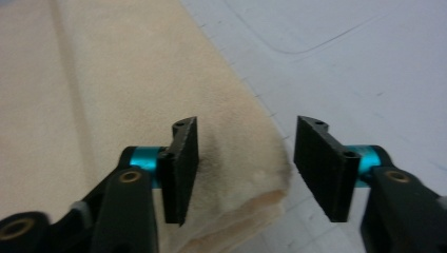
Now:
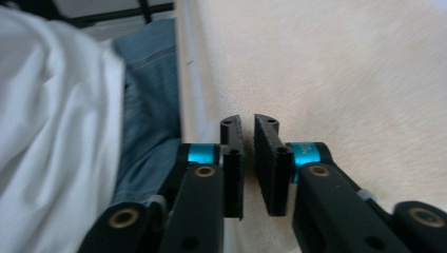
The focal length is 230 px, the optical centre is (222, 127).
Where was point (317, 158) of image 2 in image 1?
on the gripper
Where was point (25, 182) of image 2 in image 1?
out of view
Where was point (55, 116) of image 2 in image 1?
out of view
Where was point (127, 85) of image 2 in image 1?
out of view
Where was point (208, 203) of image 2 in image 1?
on the gripper
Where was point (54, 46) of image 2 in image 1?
out of view
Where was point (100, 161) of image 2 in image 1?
out of view
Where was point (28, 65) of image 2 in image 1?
out of view
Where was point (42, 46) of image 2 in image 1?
out of view
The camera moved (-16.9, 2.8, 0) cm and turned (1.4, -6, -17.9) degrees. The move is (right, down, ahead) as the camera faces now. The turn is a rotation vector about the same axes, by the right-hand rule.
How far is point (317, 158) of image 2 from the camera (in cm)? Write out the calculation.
Match in image 1: it moves with the camera, so can't triangulate
Depth ≈ 7.9 cm
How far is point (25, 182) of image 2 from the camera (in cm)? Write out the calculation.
Match in image 1: out of view, so can't triangulate
Depth ≈ 18.5 cm
